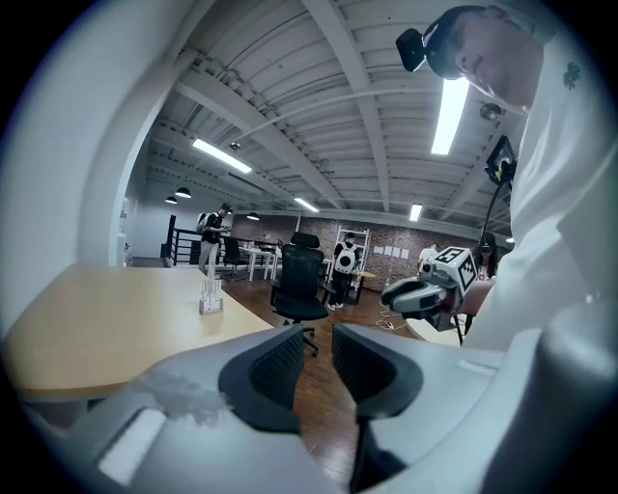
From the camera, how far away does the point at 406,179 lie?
2622 mm

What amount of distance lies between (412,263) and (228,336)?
4.891 metres

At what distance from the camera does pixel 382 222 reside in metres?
4.385

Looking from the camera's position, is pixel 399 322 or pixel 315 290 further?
pixel 399 322

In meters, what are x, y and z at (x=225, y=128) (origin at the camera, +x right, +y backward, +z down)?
(-1.623, -2.002, -2.273)

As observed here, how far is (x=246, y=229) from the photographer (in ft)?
18.684

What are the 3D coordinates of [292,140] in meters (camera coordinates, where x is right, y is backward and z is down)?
(-0.383, -2.304, -2.042)

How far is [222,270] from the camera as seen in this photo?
142.29 inches

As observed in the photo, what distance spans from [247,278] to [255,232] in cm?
260.5

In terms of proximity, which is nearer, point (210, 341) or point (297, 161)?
point (210, 341)

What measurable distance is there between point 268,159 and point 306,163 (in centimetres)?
99.1

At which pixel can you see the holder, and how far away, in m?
(210,293), 0.525 m

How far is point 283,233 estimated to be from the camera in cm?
525.5

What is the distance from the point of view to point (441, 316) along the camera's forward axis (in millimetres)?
193

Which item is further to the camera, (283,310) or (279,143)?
(279,143)

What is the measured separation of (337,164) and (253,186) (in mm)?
2829

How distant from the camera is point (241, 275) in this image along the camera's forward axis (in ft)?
11.845

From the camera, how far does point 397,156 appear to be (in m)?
2.063
